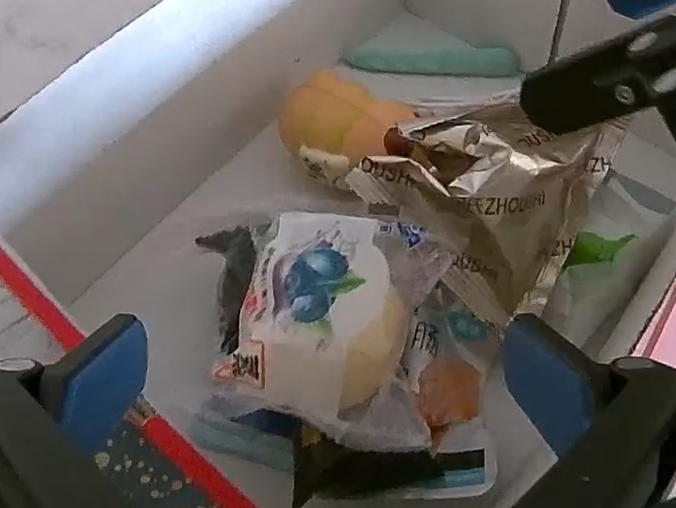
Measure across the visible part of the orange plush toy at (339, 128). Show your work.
Physical size ≈ 3.7 cm
Opposite edges: (328, 154), (359, 84)
Size in the image = √((359 − 328)² + (154 − 84)²) = 77 px
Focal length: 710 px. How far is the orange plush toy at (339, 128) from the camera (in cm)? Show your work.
Depth = focal length × physical size ÷ size in the image = 710 × 3.7 ÷ 77 = 34.1 cm
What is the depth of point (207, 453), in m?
0.269
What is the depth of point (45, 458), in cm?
7.2
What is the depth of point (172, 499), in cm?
26.0
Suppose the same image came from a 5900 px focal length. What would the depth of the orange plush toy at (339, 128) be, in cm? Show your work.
Depth = focal length × physical size ÷ size in the image = 5900 × 3.7 ÷ 77 = 283.5 cm
